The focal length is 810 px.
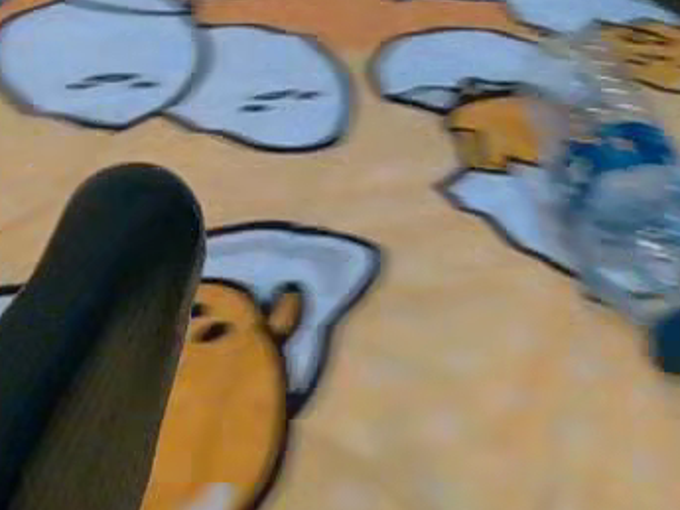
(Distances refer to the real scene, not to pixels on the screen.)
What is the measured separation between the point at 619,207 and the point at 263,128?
6.89 inches

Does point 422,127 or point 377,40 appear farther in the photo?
point 377,40

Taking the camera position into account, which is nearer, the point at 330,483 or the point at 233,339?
the point at 330,483

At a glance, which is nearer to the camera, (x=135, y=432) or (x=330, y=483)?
(x=135, y=432)

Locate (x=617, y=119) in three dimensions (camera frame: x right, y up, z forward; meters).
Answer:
(0.160, 0.078, 0.451)

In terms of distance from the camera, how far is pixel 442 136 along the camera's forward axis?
0.417 m

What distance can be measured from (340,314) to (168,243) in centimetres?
21.8

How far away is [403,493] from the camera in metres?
0.252

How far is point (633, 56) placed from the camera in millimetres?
540

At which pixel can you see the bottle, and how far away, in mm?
(629, 201), 337 mm

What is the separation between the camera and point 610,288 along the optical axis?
336 millimetres

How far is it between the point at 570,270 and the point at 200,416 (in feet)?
0.570

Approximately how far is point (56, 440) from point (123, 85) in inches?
14.86

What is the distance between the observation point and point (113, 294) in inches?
2.97

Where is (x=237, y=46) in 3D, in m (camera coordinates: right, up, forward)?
(-0.059, 0.122, 0.467)

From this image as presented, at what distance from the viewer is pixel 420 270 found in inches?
13.08

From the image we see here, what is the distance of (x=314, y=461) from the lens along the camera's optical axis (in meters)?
0.254

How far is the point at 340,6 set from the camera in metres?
0.532
